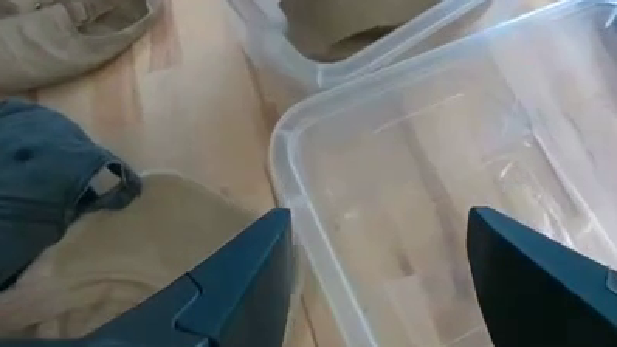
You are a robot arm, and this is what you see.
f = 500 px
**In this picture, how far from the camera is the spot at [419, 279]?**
Close to 15.2 inches.

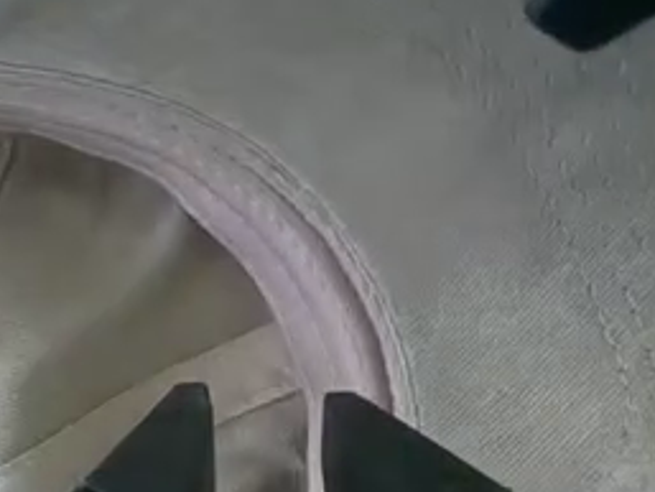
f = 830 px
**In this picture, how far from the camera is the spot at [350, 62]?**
Close to 6.1 inches.

